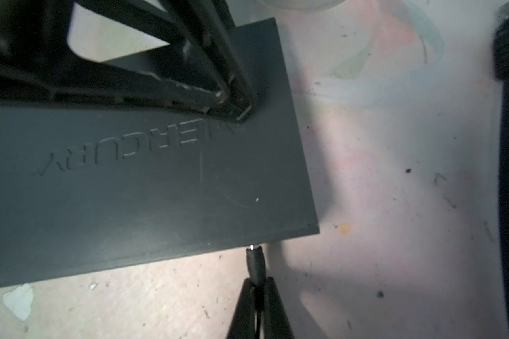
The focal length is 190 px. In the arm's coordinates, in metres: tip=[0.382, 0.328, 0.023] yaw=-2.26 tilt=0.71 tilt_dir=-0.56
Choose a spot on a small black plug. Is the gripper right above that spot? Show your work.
Small black plug: pixel (255, 262)
Going straight down, the gripper lands at: (256, 284)
Offset right in the image: about 0.001 m
Offset up in the image: about 0.011 m
Image right, in the arm's axes = (cos(yaw), sin(yaw)) = (cos(-2.26), sin(-2.26)) = (-0.636, -0.772)
Image up, in the arm's axes = (-sin(yaw), cos(yaw)) = (0.772, -0.636)
Move = offset right * image right + offset up * image up = 0.001 * (-0.636, -0.772) + 0.011 * (0.772, -0.636) = (0.008, -0.008) m
Goal = tip + move = (0.382, 0.328) + (0.008, -0.008) = (0.390, 0.320) m
Distance to move = sqrt(0.008^2 + (-0.008)^2) = 0.011 m
Lined up (within 0.02 m)? 0.011 < 0.02, so yes
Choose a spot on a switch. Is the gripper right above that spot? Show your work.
Switch: pixel (156, 192)
Going straight down, the gripper lands at: (256, 284)
Offset right in the image: about -0.047 m
Offset up in the image: about 0.043 m
Image right, in the arm's axes = (cos(yaw), sin(yaw)) = (cos(-2.26), sin(-2.26)) = (-0.636, -0.772)
Image up, in the arm's axes = (-sin(yaw), cos(yaw)) = (0.772, -0.636)
Move = offset right * image right + offset up * image up = -0.047 * (-0.636, -0.772) + 0.043 * (0.772, -0.636) = (0.063, 0.009) m
Goal = tip + move = (0.382, 0.328) + (0.063, 0.009) = (0.445, 0.337) m
Distance to move = sqrt(0.063^2 + 0.009^2) = 0.064 m
Lined up (within 0.02 m)? 0.064 >= 0.02, so no
